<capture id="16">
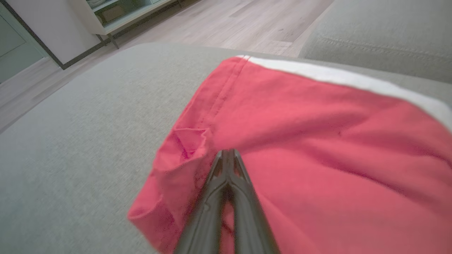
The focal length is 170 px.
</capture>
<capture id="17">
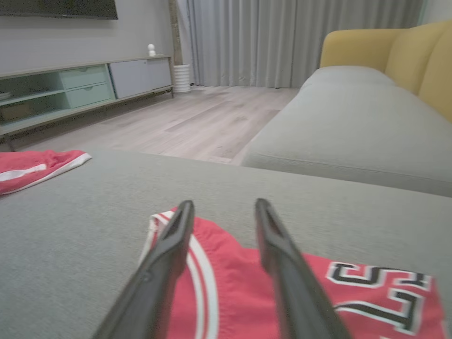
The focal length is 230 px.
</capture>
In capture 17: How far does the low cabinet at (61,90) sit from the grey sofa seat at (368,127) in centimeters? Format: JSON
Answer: {"answer_cm": 214.2}
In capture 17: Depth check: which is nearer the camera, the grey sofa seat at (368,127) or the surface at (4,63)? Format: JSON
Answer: {"answer": "grey sofa seat at (368,127)"}
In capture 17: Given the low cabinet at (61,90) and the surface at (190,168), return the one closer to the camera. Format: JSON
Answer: {"answer": "surface at (190,168)"}
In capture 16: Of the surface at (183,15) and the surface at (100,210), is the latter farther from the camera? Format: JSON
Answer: {"answer": false}
